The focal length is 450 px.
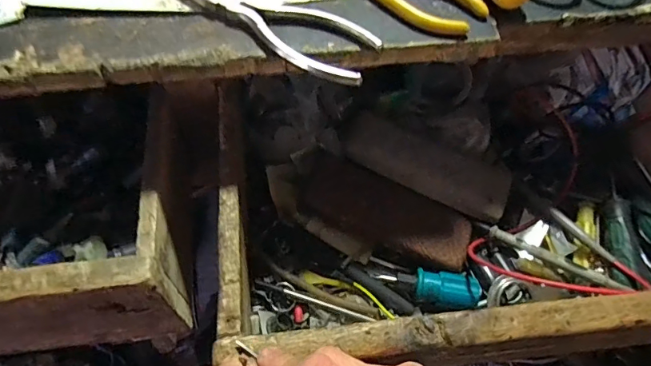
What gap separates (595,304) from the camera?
290mm

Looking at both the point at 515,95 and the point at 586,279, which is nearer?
the point at 586,279

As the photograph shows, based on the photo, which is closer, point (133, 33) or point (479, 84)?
point (133, 33)

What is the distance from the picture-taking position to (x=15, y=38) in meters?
0.262

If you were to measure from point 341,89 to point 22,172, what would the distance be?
280 millimetres

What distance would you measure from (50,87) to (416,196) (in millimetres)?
284

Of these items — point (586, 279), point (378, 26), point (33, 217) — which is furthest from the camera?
point (586, 279)

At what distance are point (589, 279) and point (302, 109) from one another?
0.903 feet

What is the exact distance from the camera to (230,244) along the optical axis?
11.81 inches

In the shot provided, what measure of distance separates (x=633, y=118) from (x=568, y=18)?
0.180m

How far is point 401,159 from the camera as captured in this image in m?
0.404

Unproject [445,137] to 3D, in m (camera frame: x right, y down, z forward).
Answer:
(0.112, -0.043, 0.425)

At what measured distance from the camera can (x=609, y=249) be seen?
15.59 inches

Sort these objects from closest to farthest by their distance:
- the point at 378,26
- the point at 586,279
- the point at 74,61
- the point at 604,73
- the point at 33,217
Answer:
1. the point at 74,61
2. the point at 378,26
3. the point at 33,217
4. the point at 586,279
5. the point at 604,73

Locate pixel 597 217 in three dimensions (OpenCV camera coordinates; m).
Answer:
(0.244, 0.031, 0.417)

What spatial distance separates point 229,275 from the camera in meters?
0.291

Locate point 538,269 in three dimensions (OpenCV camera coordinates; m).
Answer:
(0.177, 0.072, 0.384)

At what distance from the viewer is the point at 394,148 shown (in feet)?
1.347

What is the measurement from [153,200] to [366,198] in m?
0.178

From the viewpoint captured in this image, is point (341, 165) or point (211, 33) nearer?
point (211, 33)

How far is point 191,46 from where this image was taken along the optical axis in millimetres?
268

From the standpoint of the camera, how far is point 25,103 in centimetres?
35.8

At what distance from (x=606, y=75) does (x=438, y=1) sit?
0.230 m
